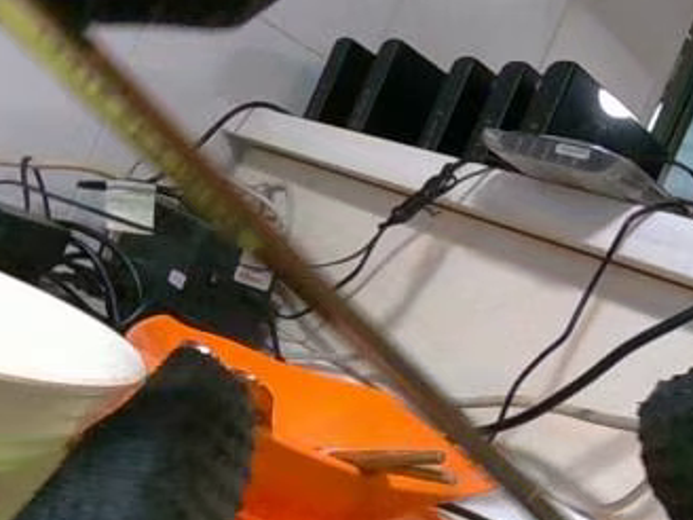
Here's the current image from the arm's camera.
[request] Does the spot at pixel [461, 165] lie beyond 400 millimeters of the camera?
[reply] Yes
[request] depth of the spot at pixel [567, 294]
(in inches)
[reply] Roughly 24.1 inches from the viewpoint.
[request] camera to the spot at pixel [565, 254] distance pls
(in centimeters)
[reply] The spot at pixel [565, 254] sits about 62.4 centimeters away.
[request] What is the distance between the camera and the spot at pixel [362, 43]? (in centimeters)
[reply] The depth is 105.1 centimeters.
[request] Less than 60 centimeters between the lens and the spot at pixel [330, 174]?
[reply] No
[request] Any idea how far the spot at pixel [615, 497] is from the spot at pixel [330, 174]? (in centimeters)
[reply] roughly 44.4 centimeters
